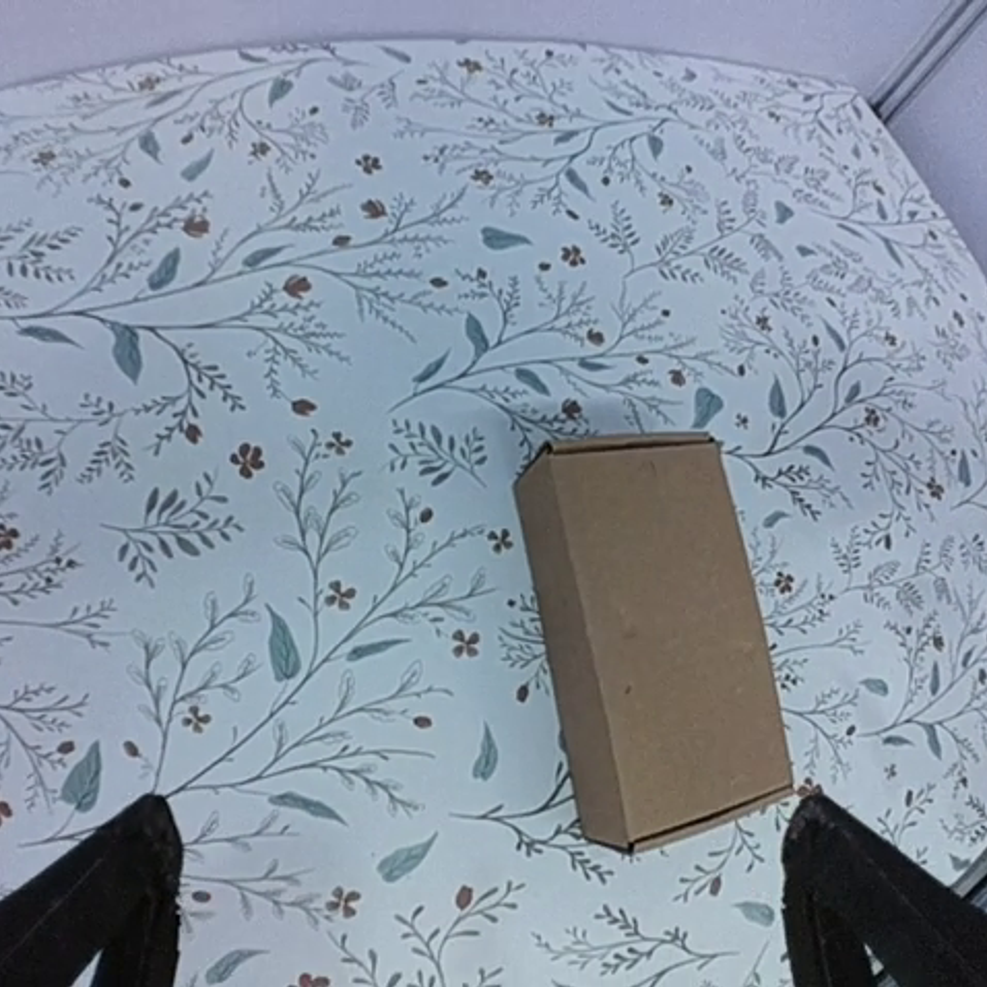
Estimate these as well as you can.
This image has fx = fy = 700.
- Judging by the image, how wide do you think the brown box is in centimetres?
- ~10.1 cm
